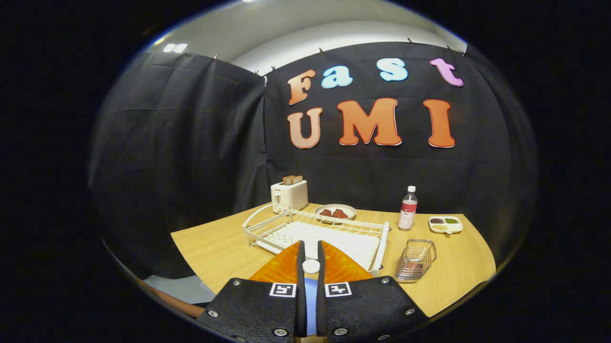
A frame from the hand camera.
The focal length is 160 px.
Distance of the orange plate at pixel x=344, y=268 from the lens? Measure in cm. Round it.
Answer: 9 cm
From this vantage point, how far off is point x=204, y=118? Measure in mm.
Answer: 733 mm
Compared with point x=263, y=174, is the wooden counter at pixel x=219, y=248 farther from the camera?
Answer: no
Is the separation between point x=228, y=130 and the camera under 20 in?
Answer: no
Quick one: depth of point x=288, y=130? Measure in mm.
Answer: 1048 mm
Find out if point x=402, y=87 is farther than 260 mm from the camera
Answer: yes
